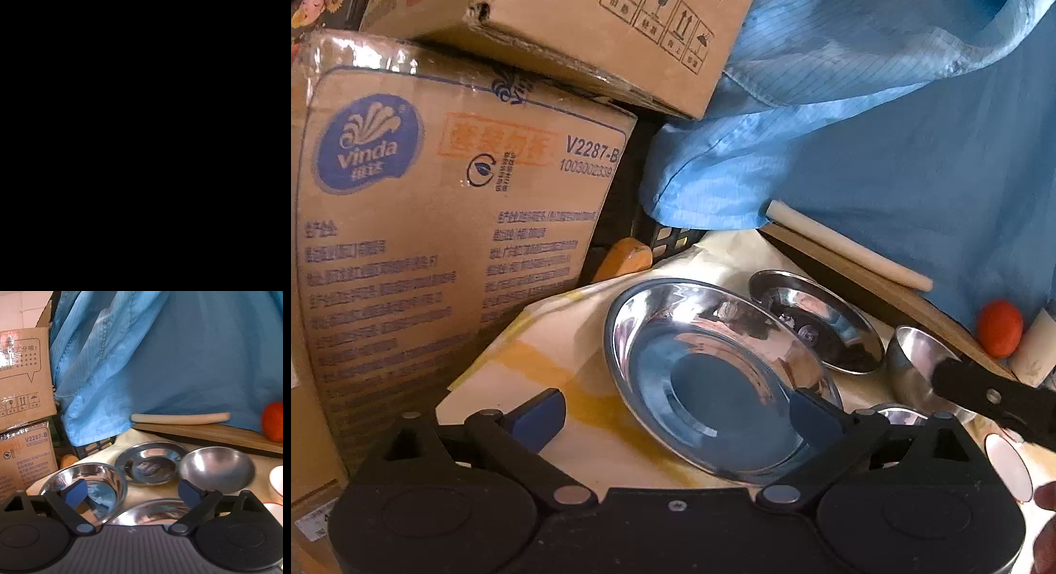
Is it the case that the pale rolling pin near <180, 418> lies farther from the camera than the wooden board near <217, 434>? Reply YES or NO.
YES

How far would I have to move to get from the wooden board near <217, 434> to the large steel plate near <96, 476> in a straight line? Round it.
Around 10 inches

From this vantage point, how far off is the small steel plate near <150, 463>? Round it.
Around 14 inches

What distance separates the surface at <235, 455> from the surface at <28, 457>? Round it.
Around 16 inches

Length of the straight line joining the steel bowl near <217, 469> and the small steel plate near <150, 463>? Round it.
Around 6 inches

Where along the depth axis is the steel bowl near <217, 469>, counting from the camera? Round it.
Around 10 inches

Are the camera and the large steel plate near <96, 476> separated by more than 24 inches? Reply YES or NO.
NO

